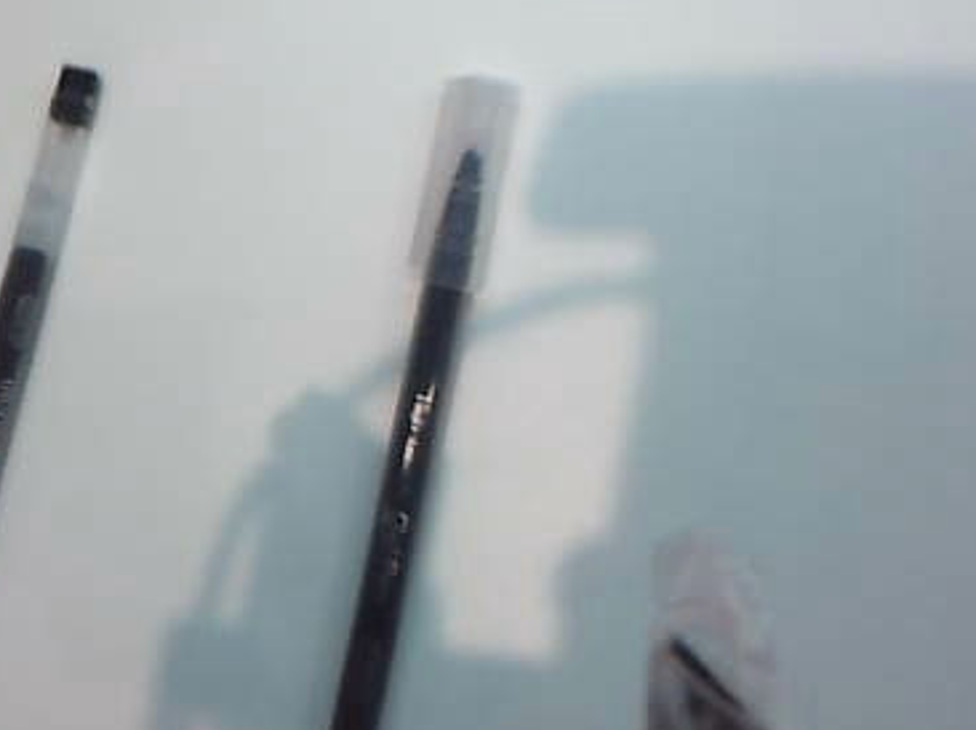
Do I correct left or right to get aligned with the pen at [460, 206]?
Right.

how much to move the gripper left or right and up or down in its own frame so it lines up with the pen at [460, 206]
0.023 m to the right; 0.031 m down.

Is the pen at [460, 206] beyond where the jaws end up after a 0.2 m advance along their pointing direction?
No.

